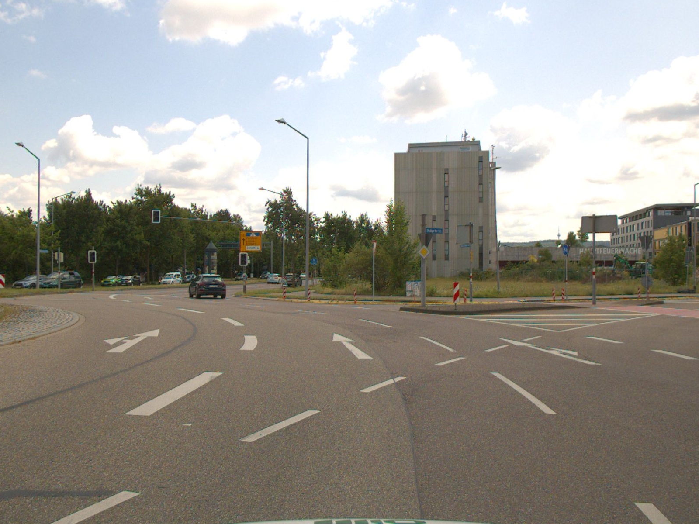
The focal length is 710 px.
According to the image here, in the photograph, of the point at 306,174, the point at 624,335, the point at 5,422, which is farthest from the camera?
the point at 306,174

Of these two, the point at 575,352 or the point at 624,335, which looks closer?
the point at 575,352

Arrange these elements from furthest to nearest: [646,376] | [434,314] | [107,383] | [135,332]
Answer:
[434,314], [135,332], [646,376], [107,383]

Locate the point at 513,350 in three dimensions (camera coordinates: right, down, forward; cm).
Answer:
(311, 160, 1342)

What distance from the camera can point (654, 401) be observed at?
328 inches

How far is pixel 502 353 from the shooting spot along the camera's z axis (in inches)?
509

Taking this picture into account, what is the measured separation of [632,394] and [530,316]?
52.3ft

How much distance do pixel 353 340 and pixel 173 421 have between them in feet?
27.2

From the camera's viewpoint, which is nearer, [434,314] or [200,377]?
[200,377]

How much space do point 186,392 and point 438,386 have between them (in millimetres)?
3155

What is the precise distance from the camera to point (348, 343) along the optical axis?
14139 millimetres

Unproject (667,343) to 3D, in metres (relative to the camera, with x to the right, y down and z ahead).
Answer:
(6.94, 1.70, 15.56)

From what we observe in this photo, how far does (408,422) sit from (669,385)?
15.4ft

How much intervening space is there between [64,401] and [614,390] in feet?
21.4

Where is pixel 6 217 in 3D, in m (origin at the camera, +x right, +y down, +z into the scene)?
(-36.99, -4.56, 75.23)

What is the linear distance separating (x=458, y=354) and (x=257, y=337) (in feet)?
14.7

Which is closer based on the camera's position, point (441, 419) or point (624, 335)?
point (441, 419)

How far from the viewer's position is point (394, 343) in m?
14.1

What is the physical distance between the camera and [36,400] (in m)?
7.45

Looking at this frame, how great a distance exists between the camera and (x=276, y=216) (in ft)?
252

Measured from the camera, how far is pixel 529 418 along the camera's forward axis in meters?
7.19

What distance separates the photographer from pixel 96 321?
18146mm

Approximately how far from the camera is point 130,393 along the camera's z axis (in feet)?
25.8
